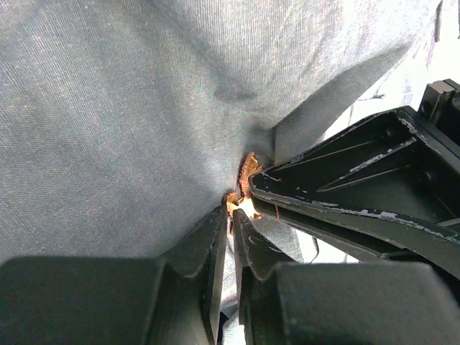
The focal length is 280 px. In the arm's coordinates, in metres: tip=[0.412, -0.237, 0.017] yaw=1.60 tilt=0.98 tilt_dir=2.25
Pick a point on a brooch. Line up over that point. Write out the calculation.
Brooch: pixel (248, 169)
Where the gripper would land: (227, 211)
Error right in the image: about 0.017 m
Error up in the image: about 0.020 m
Image right, in the arm's axes = (cos(yaw), sin(yaw)) = (cos(1.60), sin(1.60)) = (-0.029, 1.000)
Image up, in the arm's axes = (-sin(yaw), cos(yaw)) = (-1.000, -0.029)
Move = error right * image right + error up * image up = 0.017 * (-0.029, 1.000) + 0.020 * (-1.000, -0.029) = (-0.020, 0.016) m
Goal = tip + move = (0.412, -0.237) + (-0.020, 0.016) = (0.392, -0.221) m
Distance to move = sqrt((-0.020)^2 + 0.016^2) = 0.026 m
Lined up already (within 0.02 m)? 0.026 >= 0.02, so no
